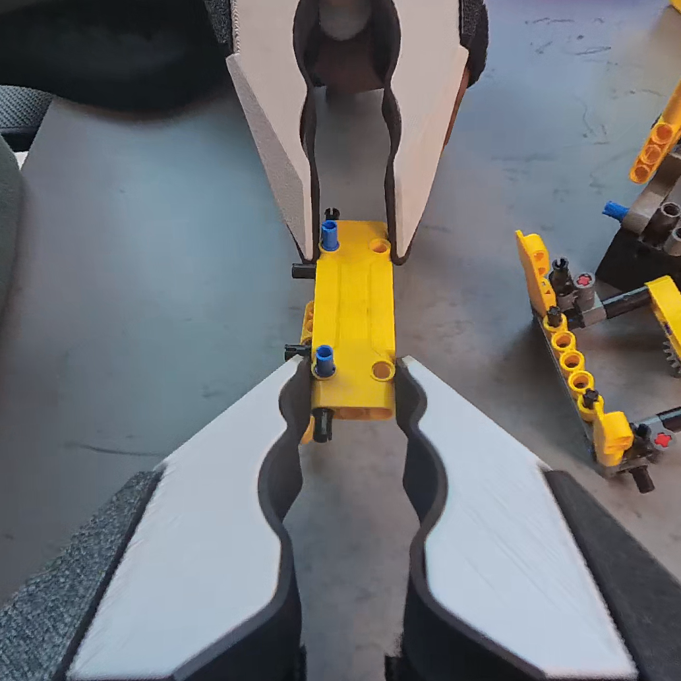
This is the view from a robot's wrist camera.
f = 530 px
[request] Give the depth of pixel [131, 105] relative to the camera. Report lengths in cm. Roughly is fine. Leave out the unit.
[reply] 30
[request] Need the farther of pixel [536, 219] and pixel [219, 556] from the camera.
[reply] pixel [536, 219]
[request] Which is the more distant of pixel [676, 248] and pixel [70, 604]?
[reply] pixel [676, 248]
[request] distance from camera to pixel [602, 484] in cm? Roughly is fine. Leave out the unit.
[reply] 17
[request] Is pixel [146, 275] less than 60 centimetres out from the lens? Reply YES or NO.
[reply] YES
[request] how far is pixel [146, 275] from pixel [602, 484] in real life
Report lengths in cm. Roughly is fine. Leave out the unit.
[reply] 20
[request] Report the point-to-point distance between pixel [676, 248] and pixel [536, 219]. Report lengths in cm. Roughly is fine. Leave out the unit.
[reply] 6
